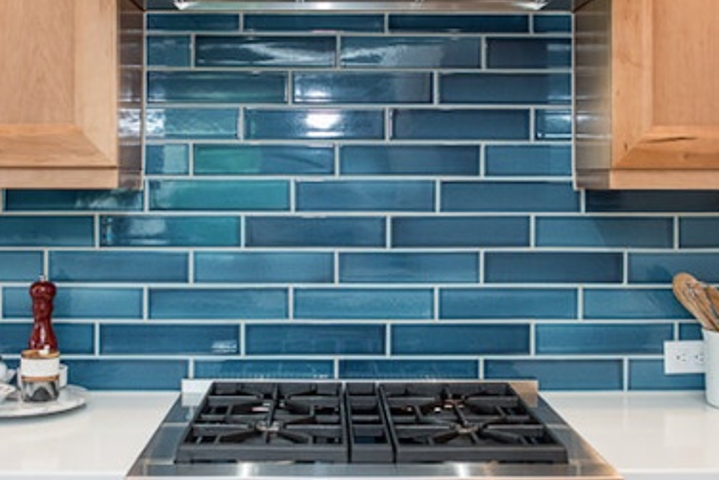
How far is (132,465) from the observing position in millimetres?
1580

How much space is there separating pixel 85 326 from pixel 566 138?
45.3 inches

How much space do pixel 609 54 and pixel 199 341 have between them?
105cm

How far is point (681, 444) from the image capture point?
179 cm

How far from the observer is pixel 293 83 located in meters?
2.18

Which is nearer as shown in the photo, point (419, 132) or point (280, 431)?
point (280, 431)

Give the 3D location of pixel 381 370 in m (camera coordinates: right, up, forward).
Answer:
(0.05, -0.29, 2.22)

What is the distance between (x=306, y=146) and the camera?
2.19m

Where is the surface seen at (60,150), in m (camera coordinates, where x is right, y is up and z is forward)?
(-0.57, 0.17, 1.85)

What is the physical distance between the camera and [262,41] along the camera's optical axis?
218 cm

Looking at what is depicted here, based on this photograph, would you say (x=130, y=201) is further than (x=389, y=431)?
Yes

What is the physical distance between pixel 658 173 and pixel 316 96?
738 mm

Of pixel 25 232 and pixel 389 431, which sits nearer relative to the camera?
pixel 389 431

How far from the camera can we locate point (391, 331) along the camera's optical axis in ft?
7.29

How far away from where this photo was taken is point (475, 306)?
223cm

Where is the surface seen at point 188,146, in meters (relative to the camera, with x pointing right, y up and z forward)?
(-0.38, 0.21, 2.18)

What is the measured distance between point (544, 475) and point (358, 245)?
2.58 ft

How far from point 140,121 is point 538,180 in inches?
35.0

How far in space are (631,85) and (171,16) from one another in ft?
3.23

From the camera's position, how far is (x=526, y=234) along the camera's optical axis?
2.23 meters

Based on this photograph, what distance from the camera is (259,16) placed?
7.12 feet
